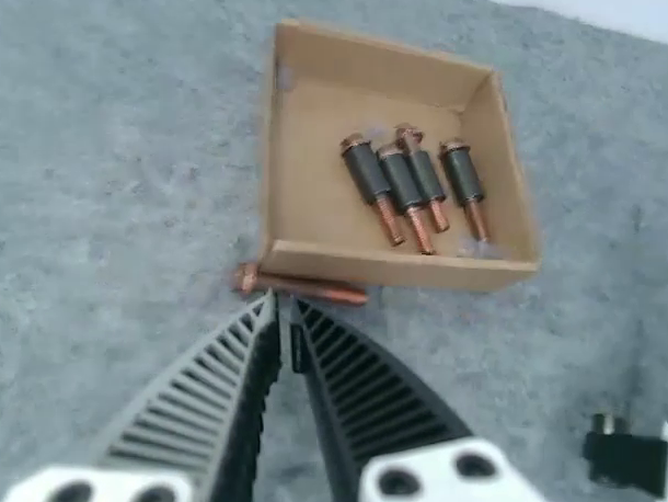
sensor-to-cardboard box at pixel <391, 269> distance (centimetres): 26.3
direct distance the cardboard box at pixel <391, 269>–the bare copper bolt at pixel <302, 287> (centimetres): 4.8
more distant of the bare copper bolt at pixel <302, 287> / the point at <649, 319>: point at <649, 319>
